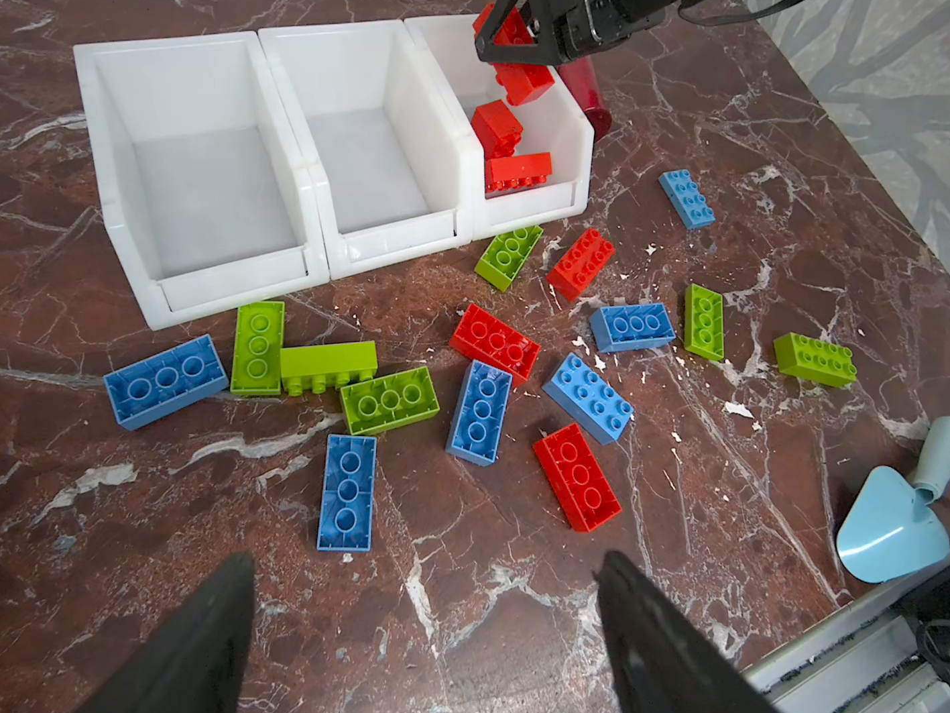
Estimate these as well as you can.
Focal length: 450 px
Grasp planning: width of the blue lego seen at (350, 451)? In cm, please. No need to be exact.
3 centimetres
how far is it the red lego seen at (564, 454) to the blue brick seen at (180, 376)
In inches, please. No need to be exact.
11 inches
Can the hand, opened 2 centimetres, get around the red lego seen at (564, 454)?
No
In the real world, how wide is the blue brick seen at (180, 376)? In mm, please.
39 millimetres
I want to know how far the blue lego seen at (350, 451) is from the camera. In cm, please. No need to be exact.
29 centimetres
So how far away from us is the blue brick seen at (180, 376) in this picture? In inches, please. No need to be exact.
12 inches
